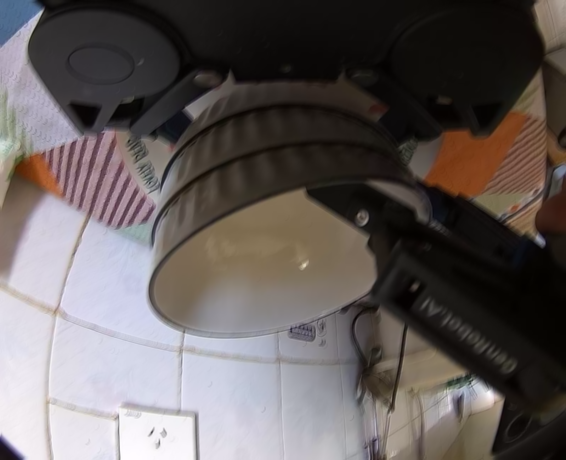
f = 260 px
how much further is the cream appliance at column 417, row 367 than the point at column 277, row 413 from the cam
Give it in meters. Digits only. 0.063
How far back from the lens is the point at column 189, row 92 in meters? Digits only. 0.061
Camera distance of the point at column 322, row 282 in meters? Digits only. 0.140
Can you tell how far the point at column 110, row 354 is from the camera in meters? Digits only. 0.198
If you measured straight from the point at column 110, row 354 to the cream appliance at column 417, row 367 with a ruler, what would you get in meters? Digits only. 0.452
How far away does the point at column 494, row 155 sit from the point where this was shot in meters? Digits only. 0.210
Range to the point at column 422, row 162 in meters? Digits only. 0.160
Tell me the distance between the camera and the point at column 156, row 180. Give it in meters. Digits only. 0.165
